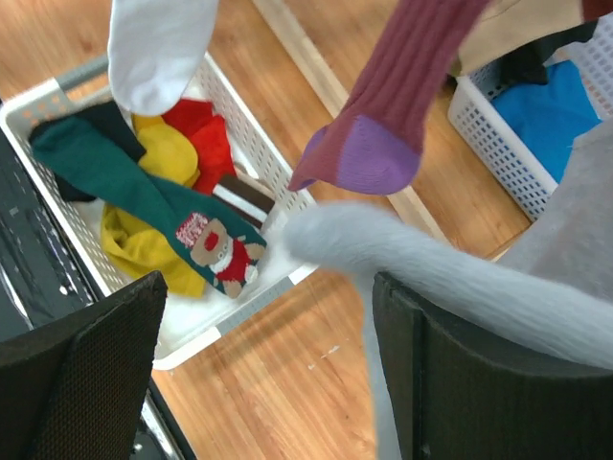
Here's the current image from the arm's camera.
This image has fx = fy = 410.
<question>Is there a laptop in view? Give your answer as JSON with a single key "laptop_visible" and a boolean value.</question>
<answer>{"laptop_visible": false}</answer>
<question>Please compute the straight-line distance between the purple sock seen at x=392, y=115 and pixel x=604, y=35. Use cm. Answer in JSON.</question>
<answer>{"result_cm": 51.3}</answer>
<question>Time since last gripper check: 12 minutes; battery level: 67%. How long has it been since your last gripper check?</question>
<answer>It has been 12 minutes since my last gripper check.</answer>
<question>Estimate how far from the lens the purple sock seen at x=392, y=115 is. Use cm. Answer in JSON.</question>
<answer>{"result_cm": 19.8}</answer>
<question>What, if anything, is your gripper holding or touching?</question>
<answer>I don't seem to be holding anything, though blurry pale grey fabric overlaps one of my dark fingers in view, and I can't tell if they touch.</answer>
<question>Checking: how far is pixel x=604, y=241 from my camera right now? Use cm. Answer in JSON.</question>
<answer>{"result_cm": 15.3}</answer>
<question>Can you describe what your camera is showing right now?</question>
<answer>Several socks and pieces of fabric hang in front of me, above a wooden floor with a white basket of colourful socks and another white basket holding blue fabric.</answer>
